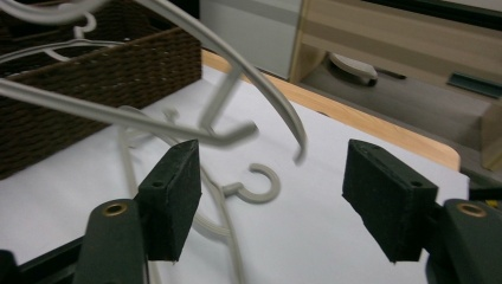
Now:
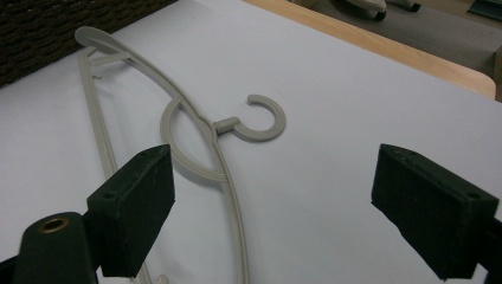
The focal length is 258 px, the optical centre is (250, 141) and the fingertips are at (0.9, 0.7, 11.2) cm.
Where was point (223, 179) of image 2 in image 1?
[228, 234]
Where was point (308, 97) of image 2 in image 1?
[299, 166]
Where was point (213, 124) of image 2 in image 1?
[221, 188]
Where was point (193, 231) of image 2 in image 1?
[203, 277]
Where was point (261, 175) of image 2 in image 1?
[258, 232]
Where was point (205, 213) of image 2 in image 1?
[213, 262]
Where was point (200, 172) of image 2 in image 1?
[210, 227]
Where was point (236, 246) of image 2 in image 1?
out of view
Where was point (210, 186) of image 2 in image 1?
[217, 240]
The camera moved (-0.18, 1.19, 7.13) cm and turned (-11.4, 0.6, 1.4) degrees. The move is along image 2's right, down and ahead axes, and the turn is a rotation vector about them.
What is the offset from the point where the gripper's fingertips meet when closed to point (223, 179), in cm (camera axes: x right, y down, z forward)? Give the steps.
Same point in image 1: (228, 234)
Lens distortion: small
Without the rotation = (228, 234) rotated by (11.4, -0.6, -1.4) degrees = (228, 180)
Parallax in x = 228 − 223 = 5 px, too small to triangulate
Depth ≈ 23.4 cm
Right of the camera = (x − centre x) × depth ÷ focal length = (223 − 250) × 23.4 ÷ 258 = -2.4 cm
Down from the camera = (y − centre y) × depth ÷ focal length = (179 − 141) × 23.4 ÷ 258 = 3.4 cm
Offset = (right, down, depth) − fingertips = (-2.4, 3.4, 23.4) − (0.9, 0.7, 11.2) = (-3.3, 2.7, 12.2) cm
Would closing now pinch that exact spot? no
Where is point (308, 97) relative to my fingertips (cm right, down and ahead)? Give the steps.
Same point in image 1: (299, 166)
Lens distortion: small
Without the rotation = (299, 166) rotated by (11.4, -0.6, -1.4) degrees = (296, 113)
Parallax in y = 113 − 97 = 16 px
Pixels from centre = 113 − 141 = -28 px
Depth = (focal length × move down − pixels from centre × move ahead) ÷ parallax = (258 × 1.19 − (-28) × 7.13) ÷ 16 = (307.02 − (-199.64)) ÷ 16 = 506.66 ÷ 16 = 31.7 cm
Right of the camera = (x − centre x) × depth ÷ focal length = (308 − 250) × 31.7 ÷ 258 = 7.1 cm
Down from the camera = (y − centre y) × depth ÷ focal length = (97 − 141) × 31.7 ÷ 258 = -5.4 cm
Offset = (right, down, depth) − fingertips = (7.1, -5.4, 31.7) − (0.9, 0.7, 11.2) = (6.2, -6.1, 20.5) cm
Would closing now pinch that exact spot? no
